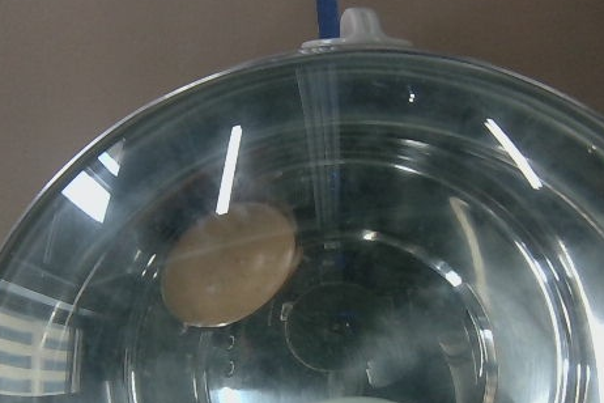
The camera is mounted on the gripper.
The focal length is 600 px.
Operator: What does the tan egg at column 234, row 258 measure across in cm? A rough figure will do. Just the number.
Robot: 4
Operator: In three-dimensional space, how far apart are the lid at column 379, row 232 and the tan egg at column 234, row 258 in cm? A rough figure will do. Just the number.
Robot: 6
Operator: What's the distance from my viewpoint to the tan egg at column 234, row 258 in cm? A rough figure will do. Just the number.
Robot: 23
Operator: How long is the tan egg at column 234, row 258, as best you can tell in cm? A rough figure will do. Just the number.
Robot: 6
